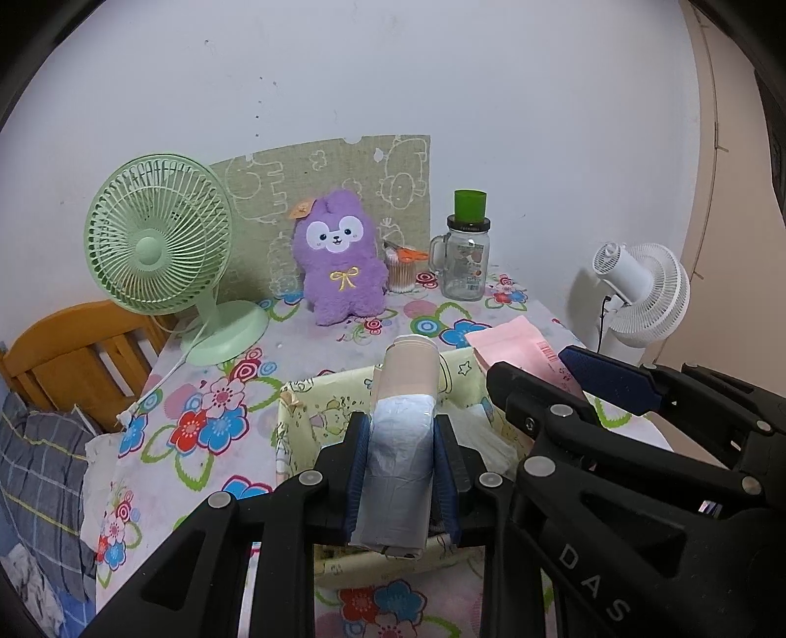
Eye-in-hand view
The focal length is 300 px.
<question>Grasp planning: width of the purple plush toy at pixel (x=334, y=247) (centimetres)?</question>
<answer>Approximately 12.2 cm.</answer>
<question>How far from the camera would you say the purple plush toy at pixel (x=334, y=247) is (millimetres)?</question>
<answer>I'd say 442 mm.</answer>
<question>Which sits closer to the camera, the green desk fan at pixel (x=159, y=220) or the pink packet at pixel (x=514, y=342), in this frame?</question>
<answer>Closer: the pink packet</answer>
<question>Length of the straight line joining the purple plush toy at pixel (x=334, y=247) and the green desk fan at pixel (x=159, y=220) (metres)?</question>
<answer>Roughly 0.264 m.</answer>
